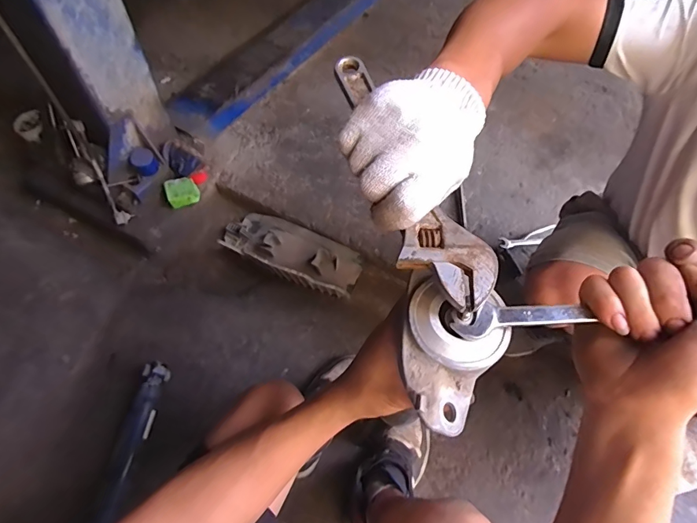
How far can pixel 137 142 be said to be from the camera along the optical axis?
1.222m

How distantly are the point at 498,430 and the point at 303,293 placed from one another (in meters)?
0.593

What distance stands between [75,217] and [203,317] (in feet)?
2.093

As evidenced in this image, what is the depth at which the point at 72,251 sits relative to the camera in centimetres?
116.4

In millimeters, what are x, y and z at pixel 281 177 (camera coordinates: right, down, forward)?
(-221, -278, 1360)

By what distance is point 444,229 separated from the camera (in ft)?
0.957

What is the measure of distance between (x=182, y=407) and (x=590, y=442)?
0.835m

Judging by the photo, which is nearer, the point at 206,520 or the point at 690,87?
the point at 206,520

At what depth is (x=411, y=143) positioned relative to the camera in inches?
11.18

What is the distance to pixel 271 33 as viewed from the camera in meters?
1.789

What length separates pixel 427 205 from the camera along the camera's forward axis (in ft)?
0.935

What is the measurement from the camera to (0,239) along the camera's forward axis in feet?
3.627

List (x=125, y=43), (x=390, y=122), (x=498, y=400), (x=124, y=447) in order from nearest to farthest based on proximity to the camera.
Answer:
(x=390, y=122) < (x=124, y=447) < (x=498, y=400) < (x=125, y=43)

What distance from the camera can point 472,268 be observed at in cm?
27.6

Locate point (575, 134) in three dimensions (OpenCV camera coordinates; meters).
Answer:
(0.839, -0.470, 1.523)

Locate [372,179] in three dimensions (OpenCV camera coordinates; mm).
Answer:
(17, -57, 287)

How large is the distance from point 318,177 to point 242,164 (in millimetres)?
273

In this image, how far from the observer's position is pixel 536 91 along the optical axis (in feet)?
5.438

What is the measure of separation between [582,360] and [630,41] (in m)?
0.401

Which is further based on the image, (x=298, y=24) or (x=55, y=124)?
(x=298, y=24)

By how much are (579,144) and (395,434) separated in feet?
4.133

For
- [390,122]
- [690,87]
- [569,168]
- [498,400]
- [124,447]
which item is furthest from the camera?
[569,168]
